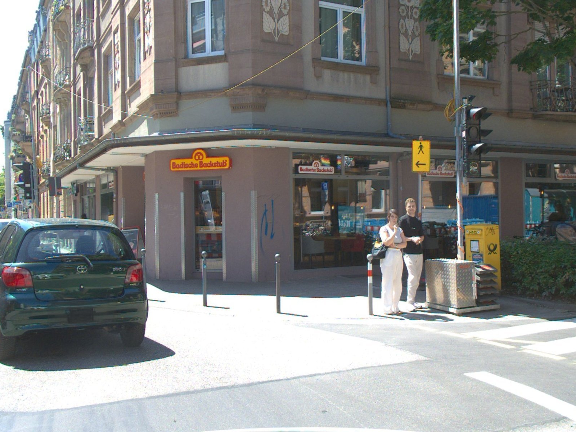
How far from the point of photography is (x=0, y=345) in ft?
23.3

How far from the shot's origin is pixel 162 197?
46.8ft

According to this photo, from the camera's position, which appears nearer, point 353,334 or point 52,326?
point 52,326

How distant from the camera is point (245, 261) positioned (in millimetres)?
13548

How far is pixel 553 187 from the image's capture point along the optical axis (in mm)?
19513

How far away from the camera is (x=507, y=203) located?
16926 millimetres

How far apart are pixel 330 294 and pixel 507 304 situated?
10.7ft

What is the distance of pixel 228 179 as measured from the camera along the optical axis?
45.1 feet

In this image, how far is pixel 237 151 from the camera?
13592 millimetres

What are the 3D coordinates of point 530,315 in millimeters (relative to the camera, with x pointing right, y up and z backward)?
(3871, -1521, -9297)

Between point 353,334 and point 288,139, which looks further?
point 288,139

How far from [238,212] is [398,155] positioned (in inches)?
185

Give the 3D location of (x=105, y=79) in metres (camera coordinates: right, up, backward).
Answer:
(-6.72, 4.81, -21.34)

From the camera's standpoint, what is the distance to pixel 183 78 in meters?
14.2

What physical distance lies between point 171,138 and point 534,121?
36.4ft

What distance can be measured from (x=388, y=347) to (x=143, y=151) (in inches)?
343

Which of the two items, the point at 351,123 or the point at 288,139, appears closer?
the point at 288,139

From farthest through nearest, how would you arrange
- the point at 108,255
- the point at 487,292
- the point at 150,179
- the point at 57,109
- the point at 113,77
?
the point at 57,109 → the point at 113,77 → the point at 150,179 → the point at 487,292 → the point at 108,255

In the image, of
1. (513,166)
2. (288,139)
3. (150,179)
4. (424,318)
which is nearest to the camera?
(424,318)

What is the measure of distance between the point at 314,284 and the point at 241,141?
3.38m

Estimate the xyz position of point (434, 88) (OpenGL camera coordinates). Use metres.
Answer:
(4.06, 3.36, -16.11)

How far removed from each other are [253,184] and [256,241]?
49.6 inches

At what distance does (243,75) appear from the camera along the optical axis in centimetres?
1363
